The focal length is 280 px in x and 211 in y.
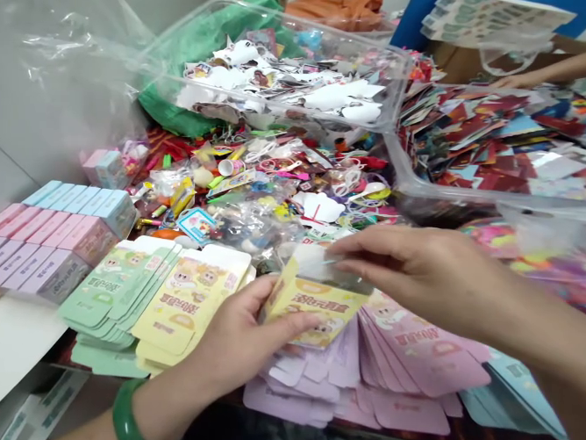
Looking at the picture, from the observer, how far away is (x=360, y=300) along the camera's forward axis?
25.9 cm

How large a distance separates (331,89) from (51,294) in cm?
57.4

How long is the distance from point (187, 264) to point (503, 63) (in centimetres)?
111.2

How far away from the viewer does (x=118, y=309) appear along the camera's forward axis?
0.29 m

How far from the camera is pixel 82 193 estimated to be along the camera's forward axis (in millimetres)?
346

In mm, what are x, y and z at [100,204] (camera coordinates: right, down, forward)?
(-270, -25, 338)

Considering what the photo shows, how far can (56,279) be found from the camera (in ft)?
0.89

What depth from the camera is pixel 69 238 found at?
0.966 ft

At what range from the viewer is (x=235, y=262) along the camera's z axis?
33.5cm

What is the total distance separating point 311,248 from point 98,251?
0.964 feet

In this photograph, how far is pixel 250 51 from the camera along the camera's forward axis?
516 mm

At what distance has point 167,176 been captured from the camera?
0.47m

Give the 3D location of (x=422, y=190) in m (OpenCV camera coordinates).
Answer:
(0.171, -0.057, 0.431)

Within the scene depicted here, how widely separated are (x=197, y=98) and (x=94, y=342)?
53.8 cm

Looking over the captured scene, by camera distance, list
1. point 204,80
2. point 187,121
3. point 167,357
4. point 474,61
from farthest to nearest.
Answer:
point 474,61 → point 187,121 → point 204,80 → point 167,357

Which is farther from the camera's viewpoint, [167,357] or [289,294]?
[167,357]

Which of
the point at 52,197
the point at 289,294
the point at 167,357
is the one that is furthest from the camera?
the point at 52,197

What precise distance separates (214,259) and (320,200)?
213mm

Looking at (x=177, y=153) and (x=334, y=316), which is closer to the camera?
(x=334, y=316)

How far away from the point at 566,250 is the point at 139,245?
47.5 centimetres

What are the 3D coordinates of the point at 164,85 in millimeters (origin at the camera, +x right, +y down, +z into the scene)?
(-254, -360, 471)

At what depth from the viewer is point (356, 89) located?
1.632 ft

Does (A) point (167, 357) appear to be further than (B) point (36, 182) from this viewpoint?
No
